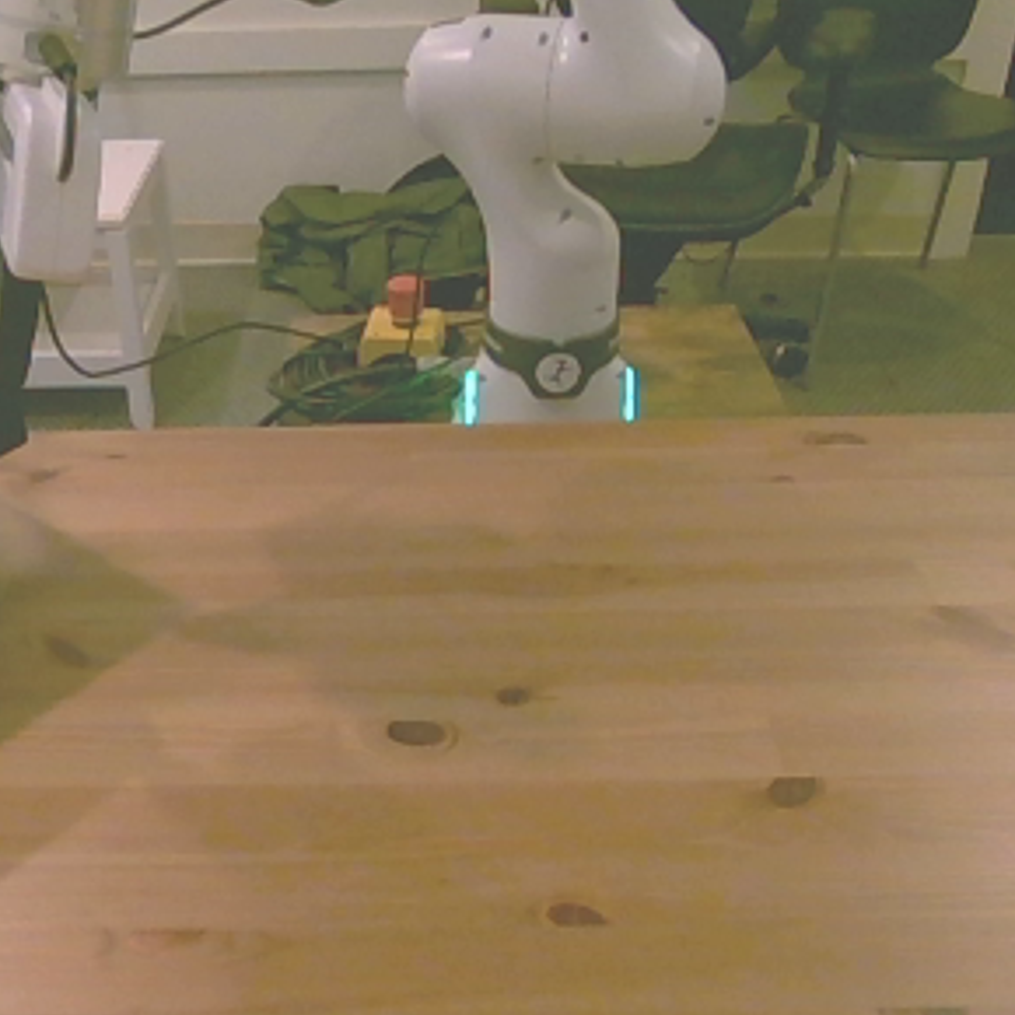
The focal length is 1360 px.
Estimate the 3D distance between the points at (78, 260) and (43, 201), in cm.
3.0
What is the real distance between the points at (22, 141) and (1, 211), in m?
0.052
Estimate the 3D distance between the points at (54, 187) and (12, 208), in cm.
2.3
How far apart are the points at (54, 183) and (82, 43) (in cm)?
7.6
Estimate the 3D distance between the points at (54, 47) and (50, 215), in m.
0.074
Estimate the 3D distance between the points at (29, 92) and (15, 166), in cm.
3.2
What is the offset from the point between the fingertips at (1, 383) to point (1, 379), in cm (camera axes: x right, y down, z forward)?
0.3, -0.1, -1.0
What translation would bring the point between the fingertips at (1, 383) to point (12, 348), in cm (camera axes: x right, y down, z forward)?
1.1, -1.6, -2.1
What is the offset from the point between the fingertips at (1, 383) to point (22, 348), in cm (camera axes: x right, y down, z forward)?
1.6, -1.6, -1.9
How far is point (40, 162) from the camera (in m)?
0.582
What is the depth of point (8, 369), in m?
0.716
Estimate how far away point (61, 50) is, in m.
0.592
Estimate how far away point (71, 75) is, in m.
0.572
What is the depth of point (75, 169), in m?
0.588
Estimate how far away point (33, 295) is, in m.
0.692
